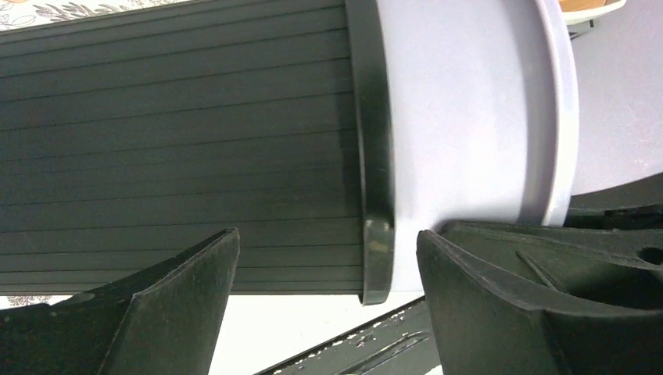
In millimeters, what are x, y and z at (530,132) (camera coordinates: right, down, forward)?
(85, -25, 144)

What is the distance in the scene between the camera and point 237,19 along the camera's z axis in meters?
0.165

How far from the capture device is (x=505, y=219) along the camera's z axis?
0.516ft

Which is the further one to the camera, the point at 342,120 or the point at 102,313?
the point at 342,120

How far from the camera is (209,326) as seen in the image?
0.113 metres

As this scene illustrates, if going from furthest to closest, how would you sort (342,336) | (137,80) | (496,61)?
(342,336) > (137,80) > (496,61)

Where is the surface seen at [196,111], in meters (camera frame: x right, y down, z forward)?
(-0.069, -0.041, 0.170)

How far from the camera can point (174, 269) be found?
96 mm

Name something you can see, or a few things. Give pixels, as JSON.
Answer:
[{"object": "black band", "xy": [374, 156]}]

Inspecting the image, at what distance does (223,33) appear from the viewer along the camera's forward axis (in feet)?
0.543

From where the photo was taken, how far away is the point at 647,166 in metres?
0.623

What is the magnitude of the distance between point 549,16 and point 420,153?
0.076 meters

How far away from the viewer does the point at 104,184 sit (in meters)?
0.185

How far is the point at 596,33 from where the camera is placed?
2.109 feet

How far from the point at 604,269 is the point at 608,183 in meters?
0.701

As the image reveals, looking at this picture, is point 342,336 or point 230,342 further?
point 342,336

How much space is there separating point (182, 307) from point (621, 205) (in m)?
0.191

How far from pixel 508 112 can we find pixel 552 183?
0.036 m
